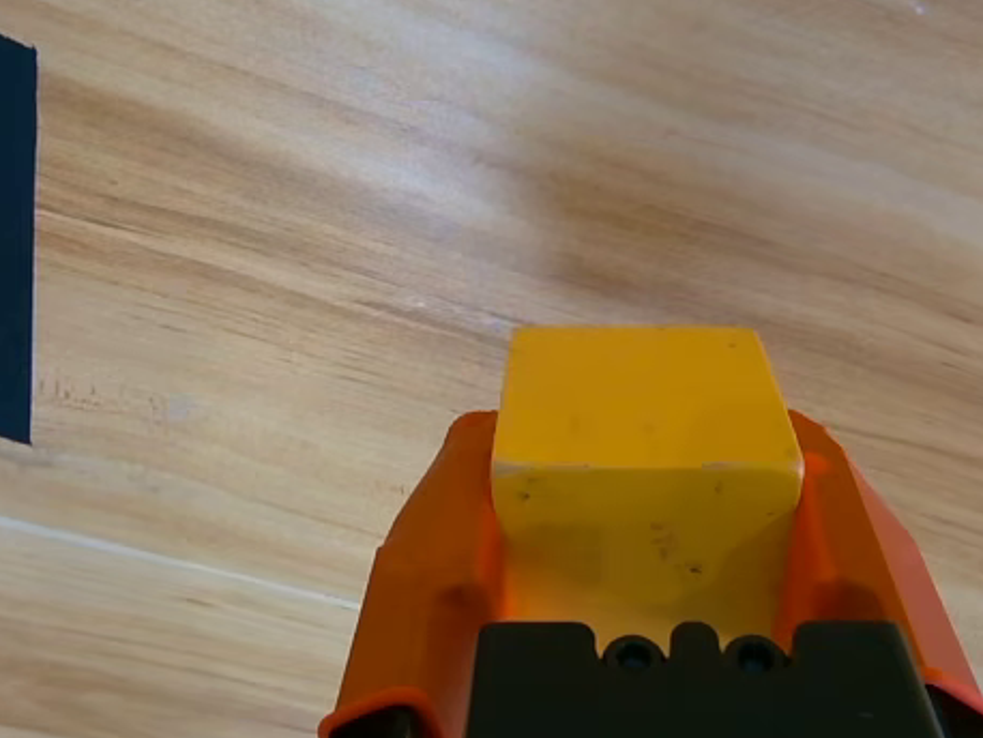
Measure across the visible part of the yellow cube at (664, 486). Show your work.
Actual size ≈ 4.1 cm
Edges: (492, 486), (799, 486)
Size in the image = 799 - 492 = 307 px
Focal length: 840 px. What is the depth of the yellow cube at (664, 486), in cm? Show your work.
Distance from the camera = focal length * actual size / size in the image = 840 * 4.1 / 307 = 11.2 cm
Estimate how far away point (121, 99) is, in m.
0.175
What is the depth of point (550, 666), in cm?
7.8
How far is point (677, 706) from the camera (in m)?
0.073
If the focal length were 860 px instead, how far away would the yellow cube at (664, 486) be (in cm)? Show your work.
Distance from the camera = focal length * actual size / size in the image = 860 * 4.1 / 307 = 11.5 cm
